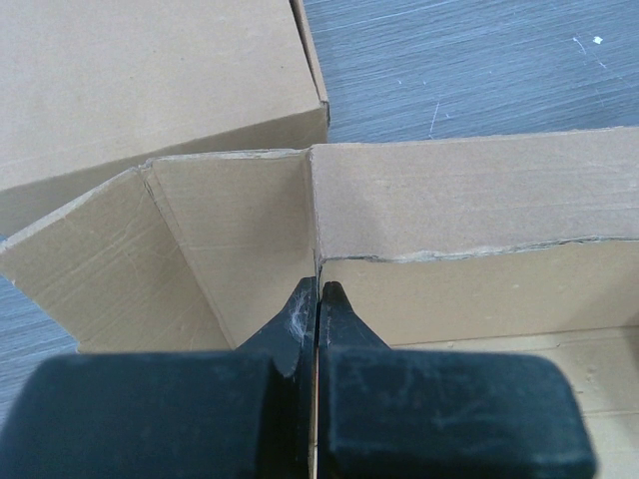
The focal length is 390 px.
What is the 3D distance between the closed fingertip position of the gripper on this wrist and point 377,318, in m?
0.10

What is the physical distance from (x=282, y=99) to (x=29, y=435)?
0.835 feet

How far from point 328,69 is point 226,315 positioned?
22.7 centimetres

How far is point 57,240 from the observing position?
0.13 meters

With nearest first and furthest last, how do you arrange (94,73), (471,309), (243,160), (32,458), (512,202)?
(32,458) < (512,202) < (243,160) < (471,309) < (94,73)

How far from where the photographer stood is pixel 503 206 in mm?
121

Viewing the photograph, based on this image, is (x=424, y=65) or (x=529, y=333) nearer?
(x=529, y=333)

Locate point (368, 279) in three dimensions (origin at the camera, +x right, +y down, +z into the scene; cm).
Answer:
(2.6, 2.0, 20.7)

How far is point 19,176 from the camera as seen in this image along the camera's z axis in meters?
0.25

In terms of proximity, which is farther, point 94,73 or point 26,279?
point 94,73

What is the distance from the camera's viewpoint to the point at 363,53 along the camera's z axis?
0.34 m

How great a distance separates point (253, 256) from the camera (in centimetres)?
18.6

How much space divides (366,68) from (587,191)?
252mm

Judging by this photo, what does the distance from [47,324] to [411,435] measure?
340 mm

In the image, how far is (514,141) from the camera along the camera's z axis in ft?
0.45

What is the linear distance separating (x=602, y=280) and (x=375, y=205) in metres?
0.18

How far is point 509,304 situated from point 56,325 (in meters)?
0.32

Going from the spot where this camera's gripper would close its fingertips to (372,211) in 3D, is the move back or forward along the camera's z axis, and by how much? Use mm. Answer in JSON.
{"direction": "back", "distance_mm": 27}

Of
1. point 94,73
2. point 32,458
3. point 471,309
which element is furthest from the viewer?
point 94,73

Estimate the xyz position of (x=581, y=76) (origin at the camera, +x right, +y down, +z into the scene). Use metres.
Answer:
(0.223, -0.141, 0.329)

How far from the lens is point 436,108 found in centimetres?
32.5

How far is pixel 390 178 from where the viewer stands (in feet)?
0.42

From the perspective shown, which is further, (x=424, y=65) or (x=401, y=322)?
(x=424, y=65)

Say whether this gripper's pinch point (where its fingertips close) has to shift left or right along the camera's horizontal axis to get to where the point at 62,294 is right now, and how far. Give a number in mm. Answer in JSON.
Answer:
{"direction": "left", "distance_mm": 89}

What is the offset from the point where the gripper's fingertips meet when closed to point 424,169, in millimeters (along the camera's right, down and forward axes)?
(37, -41, -18)

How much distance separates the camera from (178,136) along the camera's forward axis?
0.26 m

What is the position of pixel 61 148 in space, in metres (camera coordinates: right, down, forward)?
(-0.170, -0.061, 0.254)
